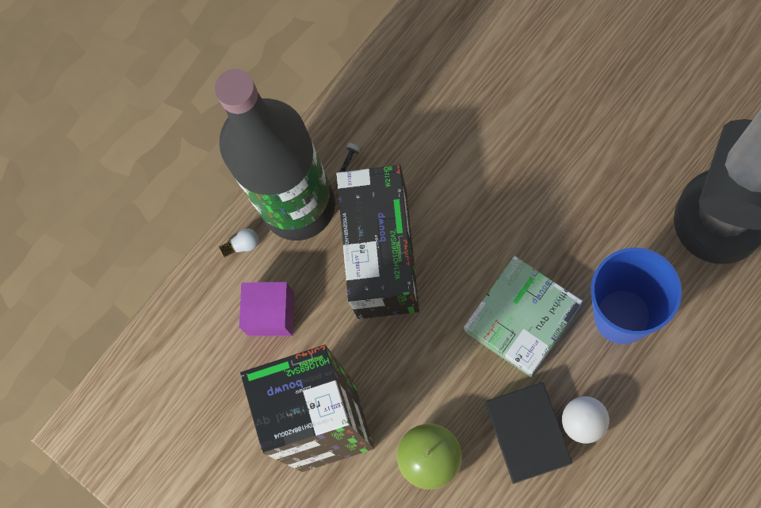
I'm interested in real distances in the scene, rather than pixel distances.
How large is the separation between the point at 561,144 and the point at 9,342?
1.224 metres

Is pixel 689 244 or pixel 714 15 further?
pixel 714 15

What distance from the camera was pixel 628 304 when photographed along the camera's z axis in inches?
43.91

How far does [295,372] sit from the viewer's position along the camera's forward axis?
92.7cm

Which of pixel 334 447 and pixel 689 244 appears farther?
pixel 689 244

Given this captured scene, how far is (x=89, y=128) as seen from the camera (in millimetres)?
2120

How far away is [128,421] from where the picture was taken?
113.6 cm

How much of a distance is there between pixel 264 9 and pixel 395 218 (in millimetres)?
1172

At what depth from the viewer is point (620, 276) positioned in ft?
3.546

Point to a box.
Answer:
[307, 409]

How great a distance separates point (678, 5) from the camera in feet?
3.914

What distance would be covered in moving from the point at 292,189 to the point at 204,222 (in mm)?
1054

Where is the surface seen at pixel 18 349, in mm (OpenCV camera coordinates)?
(-629, 166, 2025)

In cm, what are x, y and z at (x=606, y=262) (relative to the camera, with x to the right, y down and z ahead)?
(19.9, 0.7, 102.3)

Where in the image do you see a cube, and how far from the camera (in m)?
[266, 309], 1.106 m

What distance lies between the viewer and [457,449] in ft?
3.477

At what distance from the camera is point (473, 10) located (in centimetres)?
121.3

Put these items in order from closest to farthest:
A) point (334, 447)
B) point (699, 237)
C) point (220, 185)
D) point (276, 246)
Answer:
1. point (334, 447)
2. point (699, 237)
3. point (276, 246)
4. point (220, 185)
